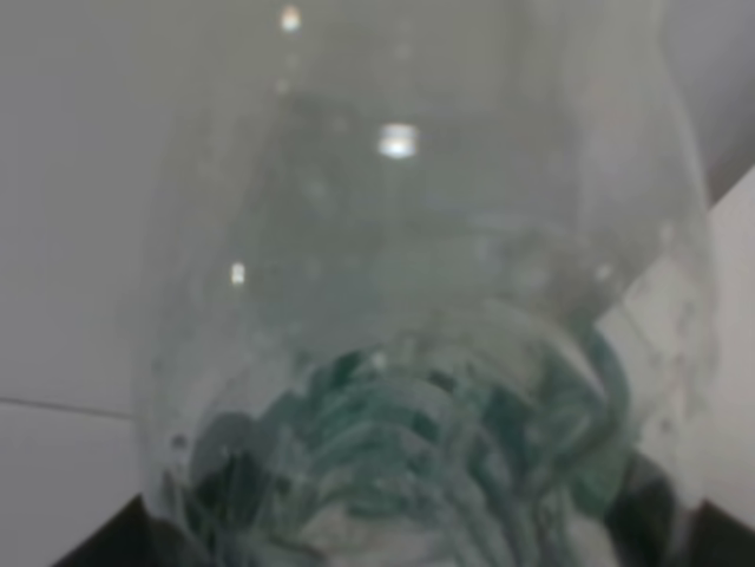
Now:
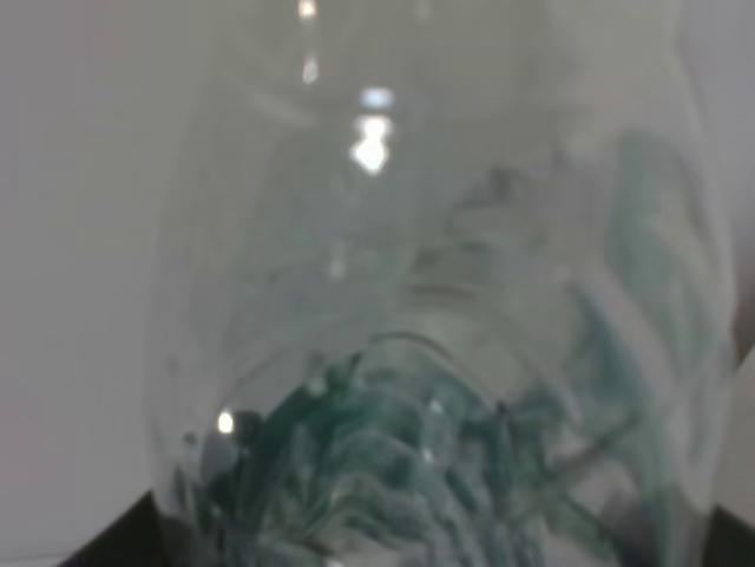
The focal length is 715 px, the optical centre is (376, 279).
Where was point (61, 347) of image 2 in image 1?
out of view
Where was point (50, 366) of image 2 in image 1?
out of view
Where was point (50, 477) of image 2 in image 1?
out of view
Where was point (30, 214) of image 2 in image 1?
out of view
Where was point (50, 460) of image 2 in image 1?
out of view
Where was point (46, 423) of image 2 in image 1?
out of view
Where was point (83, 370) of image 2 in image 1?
out of view
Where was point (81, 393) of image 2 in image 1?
out of view
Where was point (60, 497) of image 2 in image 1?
out of view
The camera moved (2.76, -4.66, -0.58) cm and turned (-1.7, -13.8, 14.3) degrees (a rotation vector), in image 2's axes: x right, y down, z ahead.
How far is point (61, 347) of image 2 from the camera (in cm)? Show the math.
Match in image 1: out of view, so can't triangulate
Depth by eye ≈ 24.4 cm
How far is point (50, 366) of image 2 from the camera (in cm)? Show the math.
Match in image 1: out of view, so can't triangulate
Depth by eye ≈ 24.7 cm
